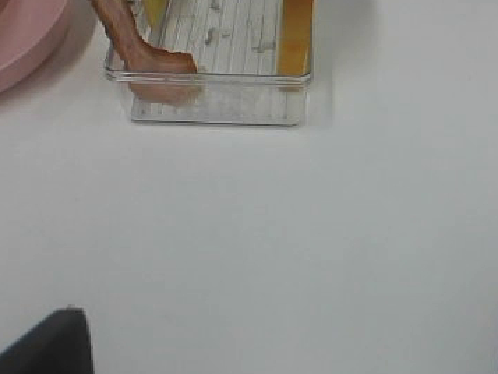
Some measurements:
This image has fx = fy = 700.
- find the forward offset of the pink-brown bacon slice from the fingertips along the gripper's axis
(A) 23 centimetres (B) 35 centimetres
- B
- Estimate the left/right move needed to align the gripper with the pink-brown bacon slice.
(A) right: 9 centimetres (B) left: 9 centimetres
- B
